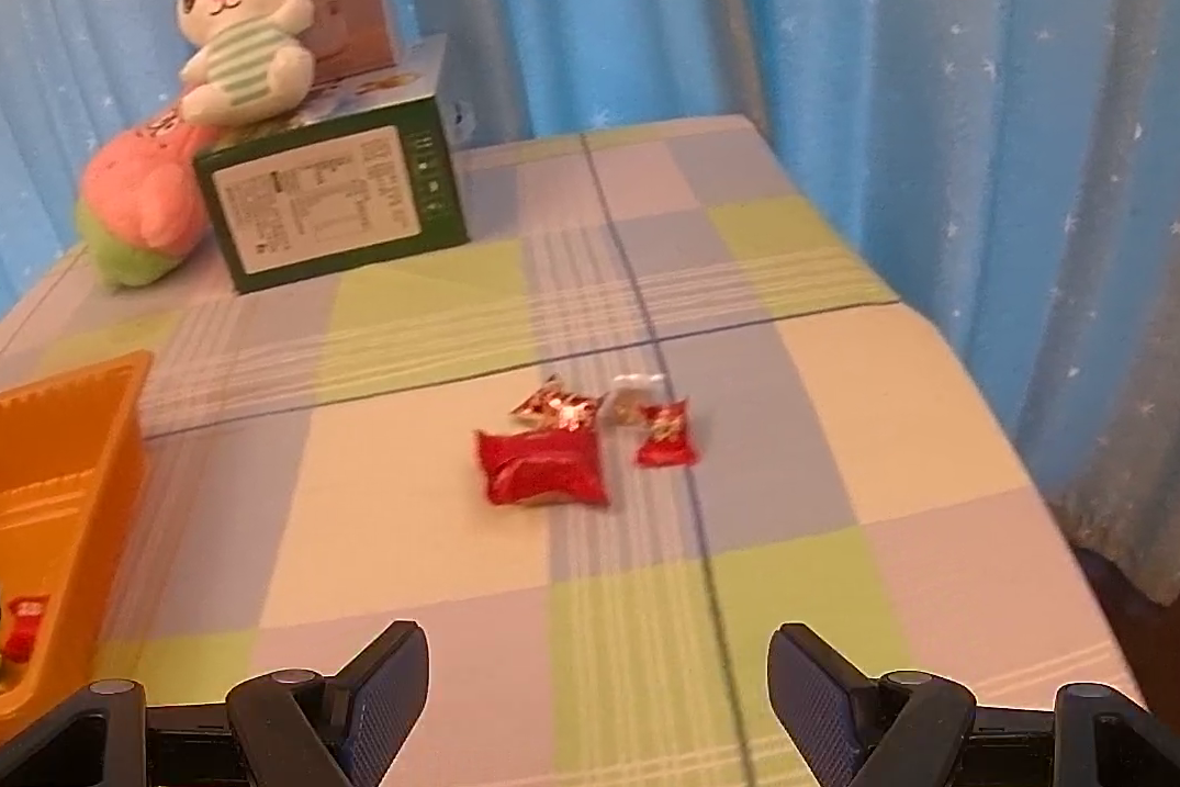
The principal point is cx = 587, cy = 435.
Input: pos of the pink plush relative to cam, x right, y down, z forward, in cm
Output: (-40.3, -22.7, 62.0)
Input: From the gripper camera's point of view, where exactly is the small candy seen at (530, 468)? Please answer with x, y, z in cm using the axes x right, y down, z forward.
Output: (-3.2, 1.1, 39.6)
